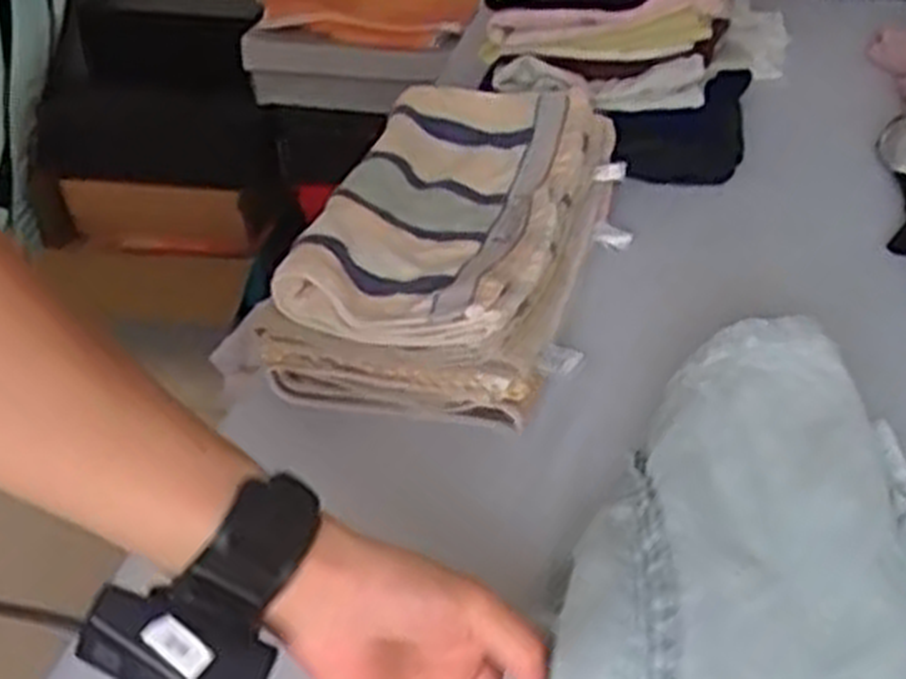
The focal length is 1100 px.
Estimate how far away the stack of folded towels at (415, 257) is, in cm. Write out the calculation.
Edges: (212, 357), (581, 357)
Real span ≈ 27.6 cm
Apparent span = 581 − 212 = 369 px
Depth = focal length × real span ÷ apparent span = 1100 × 27.6 ÷ 369 = 82.3 cm
